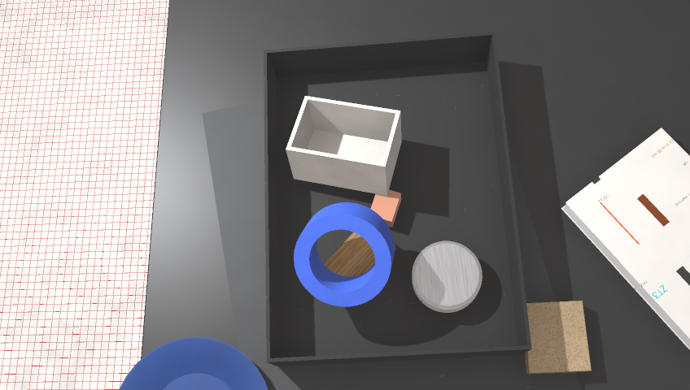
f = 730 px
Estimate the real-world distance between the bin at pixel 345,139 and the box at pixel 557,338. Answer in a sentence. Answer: That's roughly 36.6 cm.
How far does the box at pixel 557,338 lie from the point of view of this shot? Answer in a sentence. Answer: The depth is 86.2 cm.
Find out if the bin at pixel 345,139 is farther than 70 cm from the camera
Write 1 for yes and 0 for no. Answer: 1
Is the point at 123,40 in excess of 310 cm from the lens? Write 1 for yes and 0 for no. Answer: 0
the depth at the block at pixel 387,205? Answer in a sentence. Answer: That's 91.9 cm.
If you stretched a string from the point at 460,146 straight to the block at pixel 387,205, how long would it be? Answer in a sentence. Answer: It's about 13.5 cm.
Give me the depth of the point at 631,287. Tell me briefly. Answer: Roughly 89.6 cm from the viewpoint.
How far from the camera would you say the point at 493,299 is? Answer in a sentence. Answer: It's roughly 90.2 cm from the lens.
